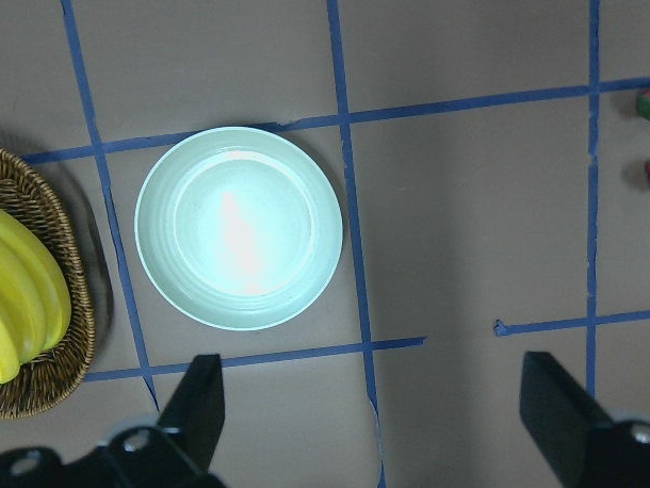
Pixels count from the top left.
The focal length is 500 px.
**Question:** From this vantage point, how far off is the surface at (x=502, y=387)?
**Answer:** About 542 mm.

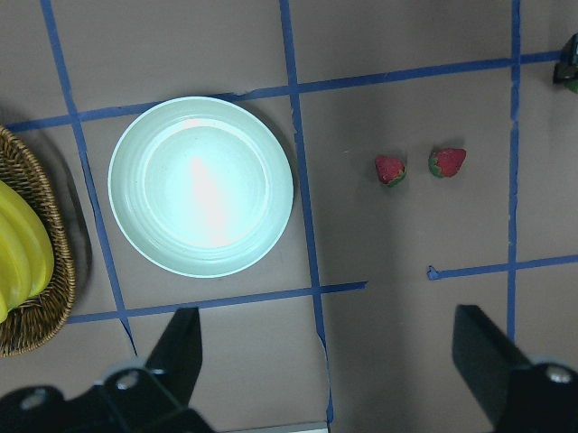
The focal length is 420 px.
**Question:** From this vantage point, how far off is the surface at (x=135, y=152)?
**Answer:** About 448 mm.

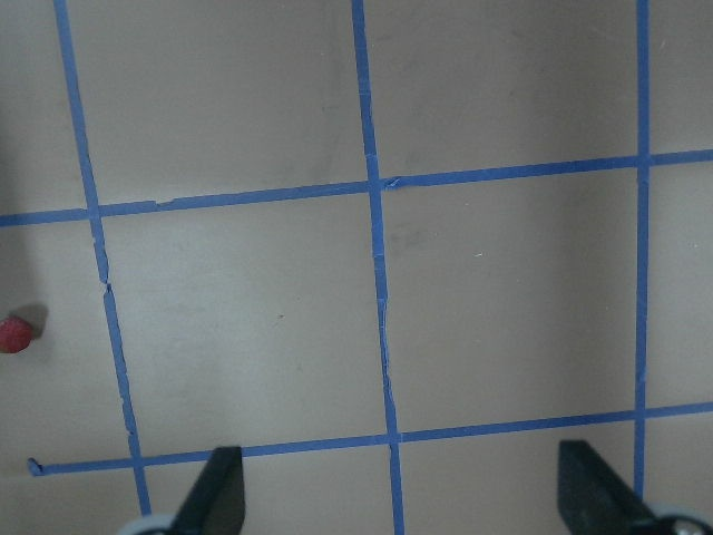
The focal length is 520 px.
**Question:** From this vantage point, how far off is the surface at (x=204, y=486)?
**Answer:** About 122 mm.

